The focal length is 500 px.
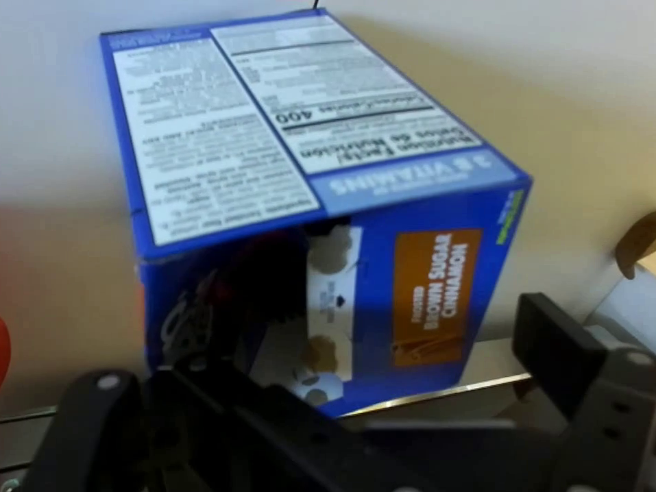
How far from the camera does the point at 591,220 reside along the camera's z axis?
1.476 ft

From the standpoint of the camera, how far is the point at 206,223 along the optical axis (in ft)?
0.342

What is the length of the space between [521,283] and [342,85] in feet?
1.172

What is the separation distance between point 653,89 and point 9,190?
1.344 feet

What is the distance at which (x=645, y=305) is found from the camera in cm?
54.5

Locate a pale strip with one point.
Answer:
(330, 301)

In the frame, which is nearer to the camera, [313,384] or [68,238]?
[313,384]

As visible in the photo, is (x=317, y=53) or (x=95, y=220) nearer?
(x=317, y=53)

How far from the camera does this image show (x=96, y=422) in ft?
0.300

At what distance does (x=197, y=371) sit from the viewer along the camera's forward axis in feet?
0.361

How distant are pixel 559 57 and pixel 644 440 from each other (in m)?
0.280

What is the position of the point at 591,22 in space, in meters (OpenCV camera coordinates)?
(0.152, -0.130, 0.306)

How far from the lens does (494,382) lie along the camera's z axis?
1.329 feet

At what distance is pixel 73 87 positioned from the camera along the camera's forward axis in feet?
0.644

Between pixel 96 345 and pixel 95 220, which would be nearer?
pixel 95 220

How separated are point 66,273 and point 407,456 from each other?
0.217 metres

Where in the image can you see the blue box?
(341, 194)

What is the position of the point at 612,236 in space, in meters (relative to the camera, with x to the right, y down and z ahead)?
(0.260, -0.009, 0.485)

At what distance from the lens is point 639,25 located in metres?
0.325
